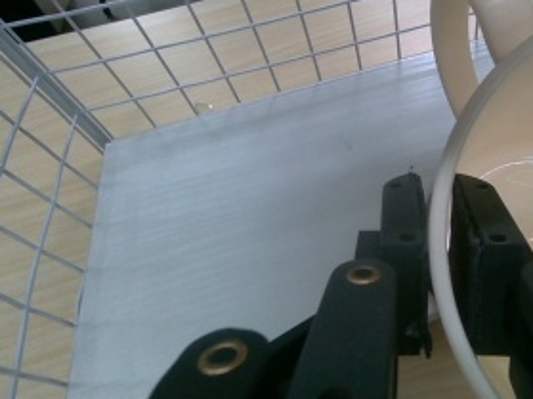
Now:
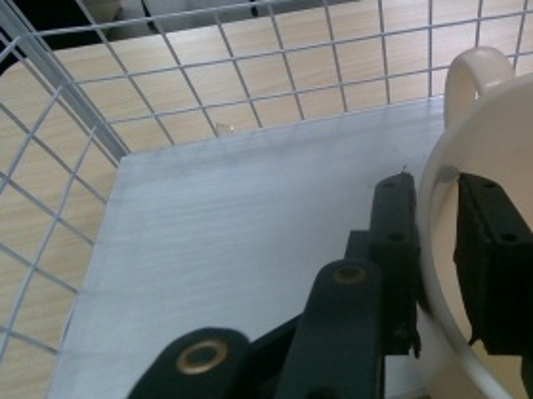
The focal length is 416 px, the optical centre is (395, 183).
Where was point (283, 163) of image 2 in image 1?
[265, 134]
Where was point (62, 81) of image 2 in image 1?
[37, 72]
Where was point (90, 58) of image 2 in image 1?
[61, 47]
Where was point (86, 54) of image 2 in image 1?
[57, 44]
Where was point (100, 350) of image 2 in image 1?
[115, 318]
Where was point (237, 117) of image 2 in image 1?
[215, 94]
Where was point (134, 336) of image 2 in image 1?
[145, 304]
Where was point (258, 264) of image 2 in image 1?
[252, 229]
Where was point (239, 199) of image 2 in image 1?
[227, 172]
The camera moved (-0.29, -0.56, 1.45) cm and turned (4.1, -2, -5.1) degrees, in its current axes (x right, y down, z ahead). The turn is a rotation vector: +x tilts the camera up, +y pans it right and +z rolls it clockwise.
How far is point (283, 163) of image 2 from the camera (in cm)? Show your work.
In image 1: (265, 134)
Lens distortion: small
Corrected for the turn = (265, 134) rotated by (-4.1, 2, 5.1) degrees = (285, 154)
Parallax in y = 154 - 163 = -9 px, too small to triangulate
Depth by eye ≈ 21.8 cm
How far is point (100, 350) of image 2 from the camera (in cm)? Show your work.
In image 1: (115, 318)
Lens distortion: small
Corrected for the turn = (115, 318) rotated by (-4.1, 2, 5.1) degrees = (117, 323)
Parallax in y = 323 - 350 = -27 px
Pixels from centre = 323 - 183 = 140 px
Depth = (focal length × move down - pixels from centre × move ahead) / parallax = (416 × (-0.56) - 140 × 1.45) / (-27) = (-232.96 - 203) / (-27) = -435.96 / (-27) = 16.1 cm
